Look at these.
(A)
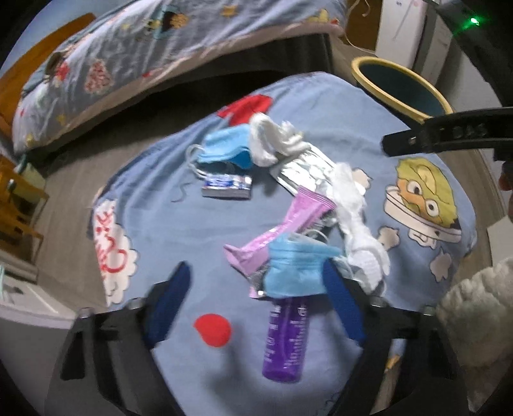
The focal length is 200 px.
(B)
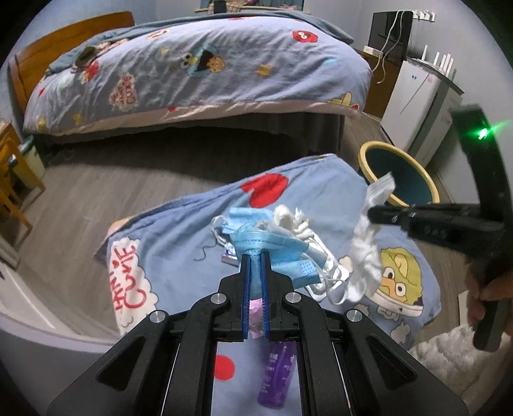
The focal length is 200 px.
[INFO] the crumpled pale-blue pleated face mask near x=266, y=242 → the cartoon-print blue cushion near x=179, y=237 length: 7.8 inches.
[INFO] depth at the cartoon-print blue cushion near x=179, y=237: 11.0 inches.
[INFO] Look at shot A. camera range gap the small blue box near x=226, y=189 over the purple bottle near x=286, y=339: 3.4 inches.
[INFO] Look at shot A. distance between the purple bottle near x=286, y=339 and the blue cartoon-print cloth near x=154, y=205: 8.3 inches.
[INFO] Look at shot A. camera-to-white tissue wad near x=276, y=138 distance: 8.2 inches.
